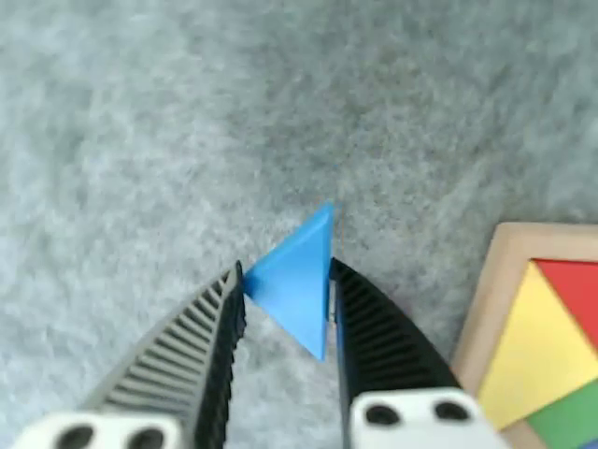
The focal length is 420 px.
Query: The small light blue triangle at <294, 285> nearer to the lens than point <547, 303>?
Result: yes
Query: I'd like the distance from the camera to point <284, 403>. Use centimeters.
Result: roughly 18.1 centimeters
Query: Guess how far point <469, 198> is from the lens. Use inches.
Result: roughly 5.6 inches
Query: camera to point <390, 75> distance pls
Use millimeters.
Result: roughly 124 millimeters
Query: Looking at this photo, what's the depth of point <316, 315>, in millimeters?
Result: roughly 118 millimeters
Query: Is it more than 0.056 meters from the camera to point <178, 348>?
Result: yes
